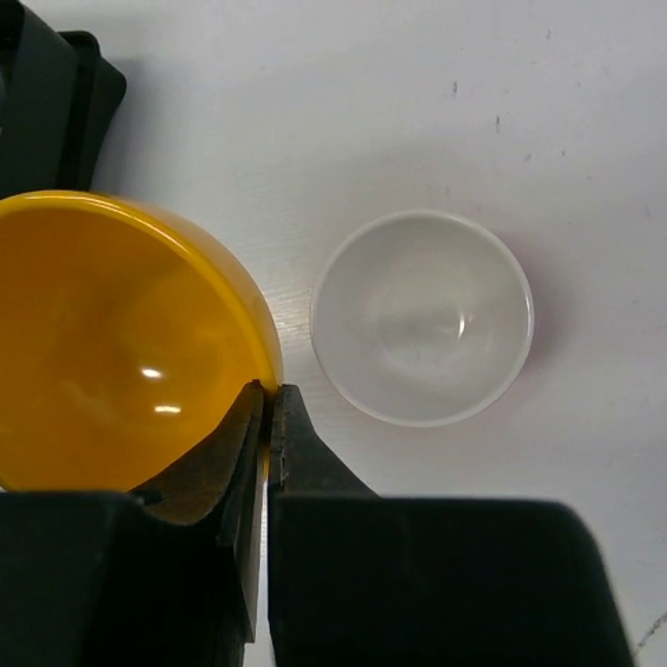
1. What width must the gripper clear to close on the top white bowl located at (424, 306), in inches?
4.7
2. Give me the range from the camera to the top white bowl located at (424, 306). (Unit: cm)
34.4
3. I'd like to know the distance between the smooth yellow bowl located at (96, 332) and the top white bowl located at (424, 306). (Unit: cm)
21.3
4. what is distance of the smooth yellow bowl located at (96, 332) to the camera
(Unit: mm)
197
